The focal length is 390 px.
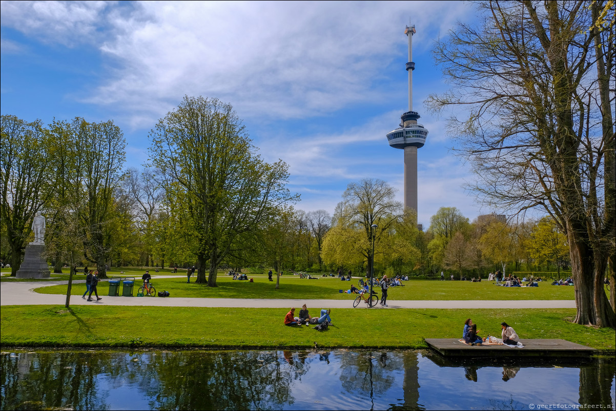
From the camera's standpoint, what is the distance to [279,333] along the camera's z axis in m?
15.8

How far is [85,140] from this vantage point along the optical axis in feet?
131

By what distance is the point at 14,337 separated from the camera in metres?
14.0

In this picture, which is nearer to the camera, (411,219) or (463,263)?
(411,219)

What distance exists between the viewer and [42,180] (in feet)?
129

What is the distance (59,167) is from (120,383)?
118 feet

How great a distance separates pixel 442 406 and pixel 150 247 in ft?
103

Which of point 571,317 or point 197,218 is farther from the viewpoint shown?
point 197,218

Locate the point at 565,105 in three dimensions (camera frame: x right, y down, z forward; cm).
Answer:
(983, -383, 1503)

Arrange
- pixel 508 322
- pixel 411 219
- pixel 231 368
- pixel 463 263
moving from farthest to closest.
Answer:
1. pixel 463 263
2. pixel 411 219
3. pixel 508 322
4. pixel 231 368

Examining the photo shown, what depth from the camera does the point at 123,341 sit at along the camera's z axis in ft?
46.2

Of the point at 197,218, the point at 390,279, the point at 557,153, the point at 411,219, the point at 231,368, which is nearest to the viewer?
the point at 231,368

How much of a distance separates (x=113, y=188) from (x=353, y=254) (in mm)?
28394

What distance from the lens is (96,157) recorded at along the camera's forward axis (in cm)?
4025

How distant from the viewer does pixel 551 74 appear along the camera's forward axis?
1588 centimetres

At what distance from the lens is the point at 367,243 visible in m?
49.2

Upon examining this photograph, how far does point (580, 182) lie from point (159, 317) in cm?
1830

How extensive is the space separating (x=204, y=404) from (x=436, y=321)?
493 inches

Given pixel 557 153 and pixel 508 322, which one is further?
pixel 508 322

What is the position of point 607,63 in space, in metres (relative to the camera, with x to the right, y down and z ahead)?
(11.84, -5.60, 15.54)

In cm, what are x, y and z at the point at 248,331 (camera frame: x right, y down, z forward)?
(-239, 506, 1575)

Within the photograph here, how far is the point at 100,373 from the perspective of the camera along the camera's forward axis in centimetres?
1067

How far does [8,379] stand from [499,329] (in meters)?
17.5
